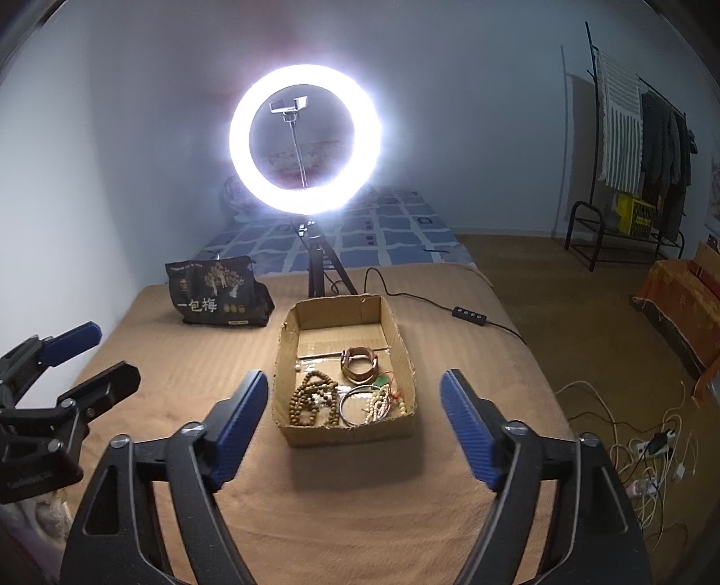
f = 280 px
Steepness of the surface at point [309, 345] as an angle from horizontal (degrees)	4°
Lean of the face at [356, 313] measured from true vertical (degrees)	8°
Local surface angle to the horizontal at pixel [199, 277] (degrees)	82°
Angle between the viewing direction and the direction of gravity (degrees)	59°
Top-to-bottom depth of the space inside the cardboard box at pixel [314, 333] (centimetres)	6cm
